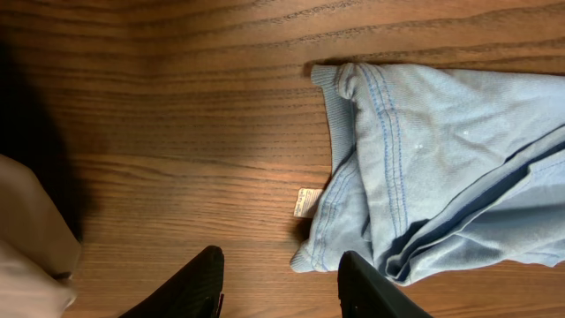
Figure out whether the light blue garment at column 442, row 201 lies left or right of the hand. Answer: Right
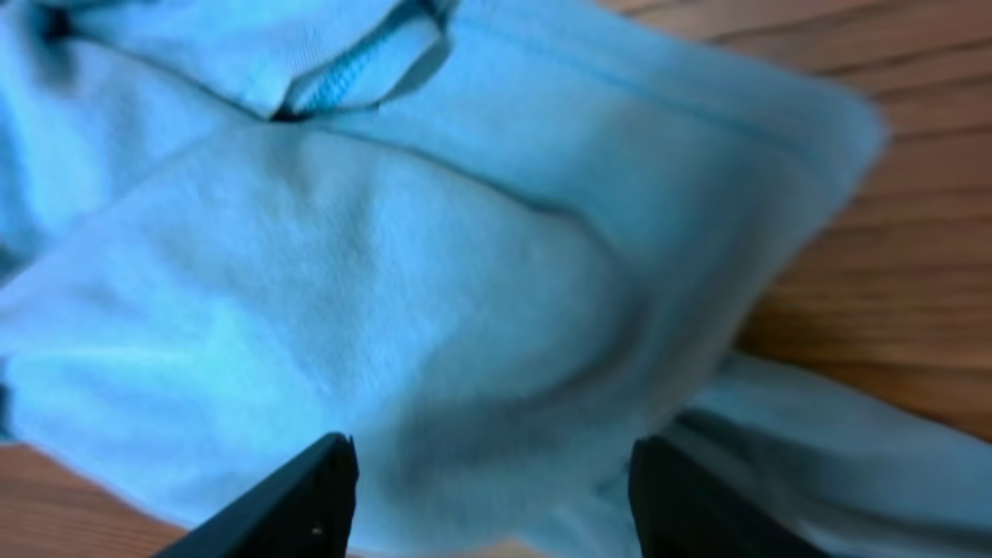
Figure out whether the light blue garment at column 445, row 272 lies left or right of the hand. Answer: Left
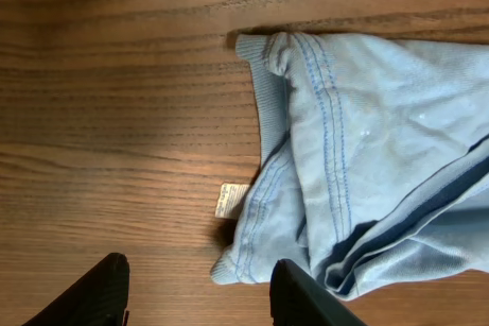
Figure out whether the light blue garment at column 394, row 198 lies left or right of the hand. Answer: Right
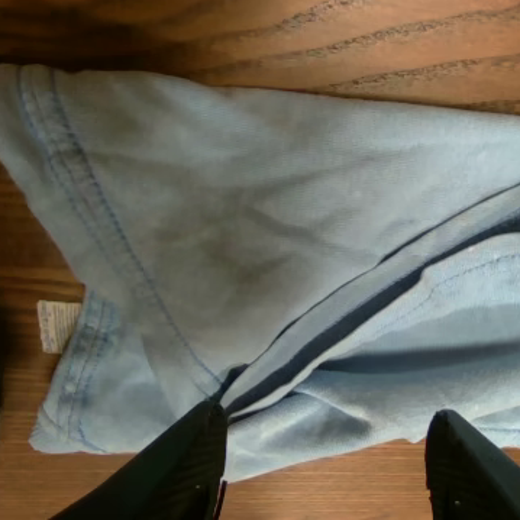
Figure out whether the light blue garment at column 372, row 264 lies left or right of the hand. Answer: Right
